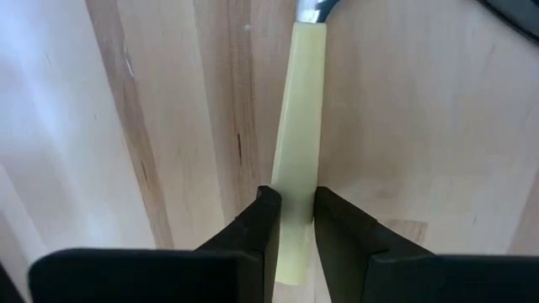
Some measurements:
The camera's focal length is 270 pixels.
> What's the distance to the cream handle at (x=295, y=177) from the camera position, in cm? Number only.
9.2
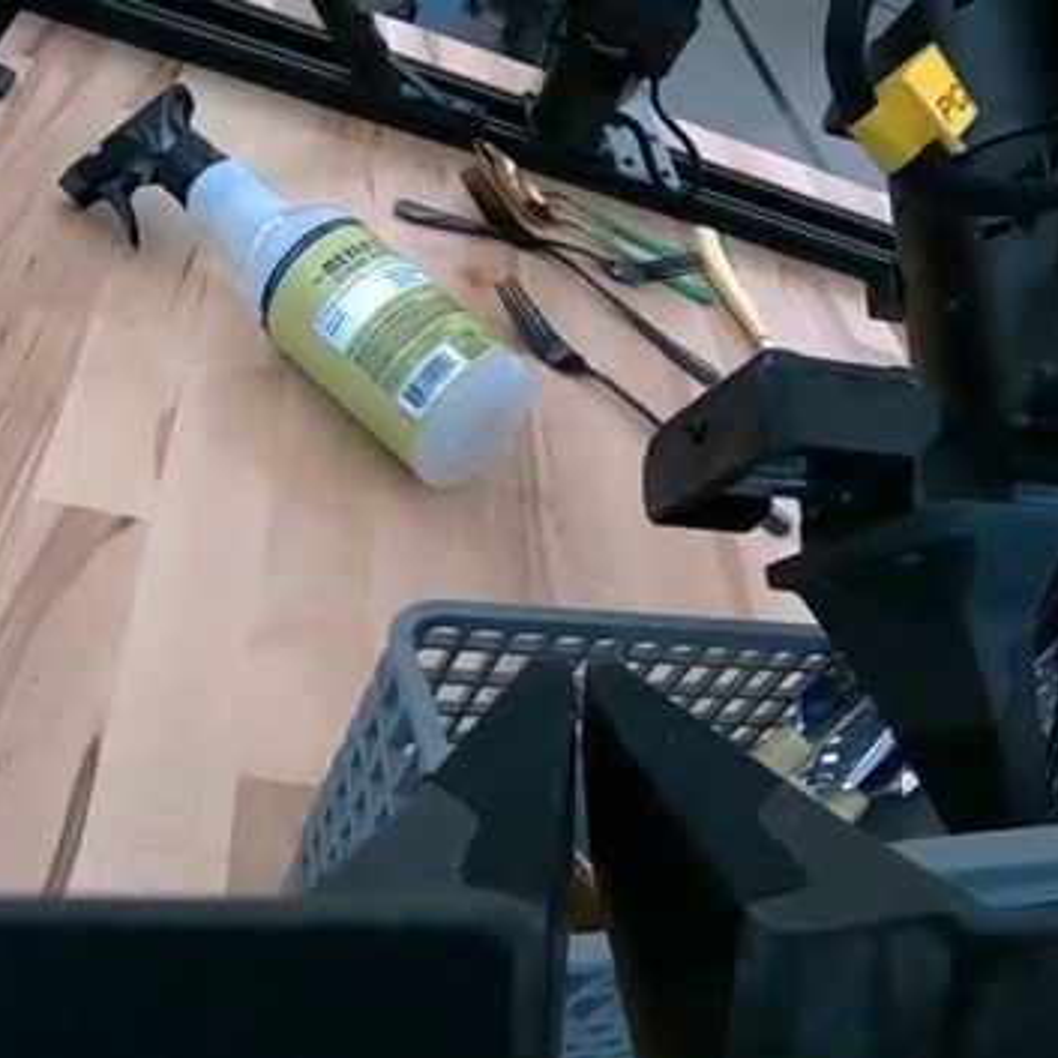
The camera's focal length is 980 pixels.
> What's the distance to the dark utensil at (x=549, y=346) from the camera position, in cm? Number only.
53.6
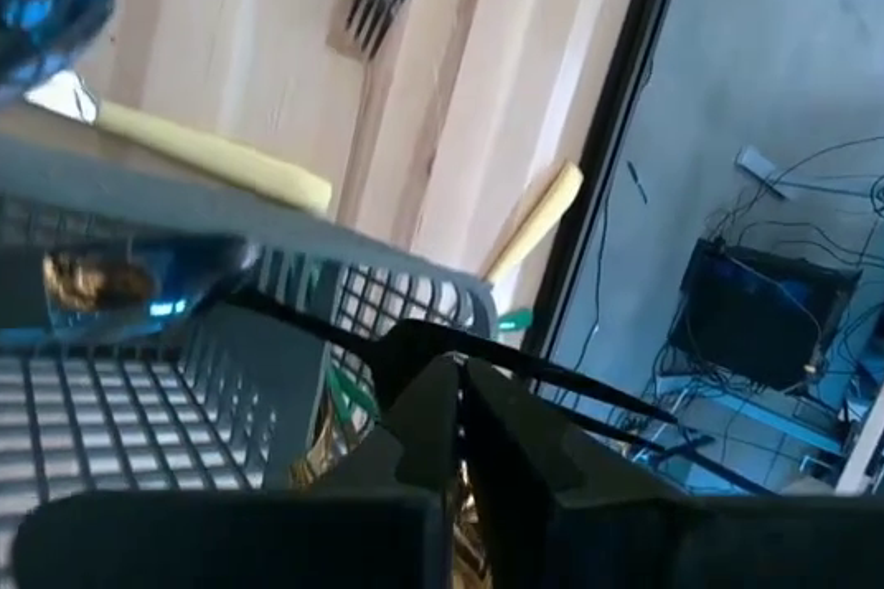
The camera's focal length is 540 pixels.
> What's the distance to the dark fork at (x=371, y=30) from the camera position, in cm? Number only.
27.3
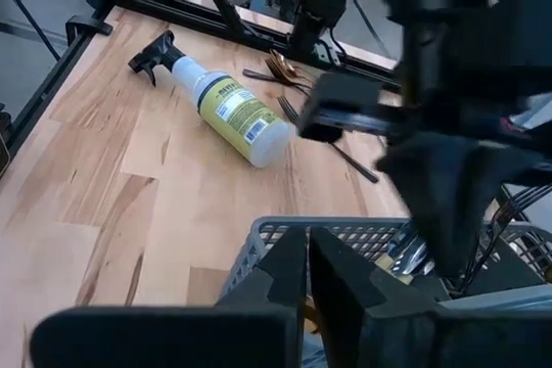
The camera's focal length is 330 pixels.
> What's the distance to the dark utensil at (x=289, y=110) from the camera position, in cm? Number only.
54.6
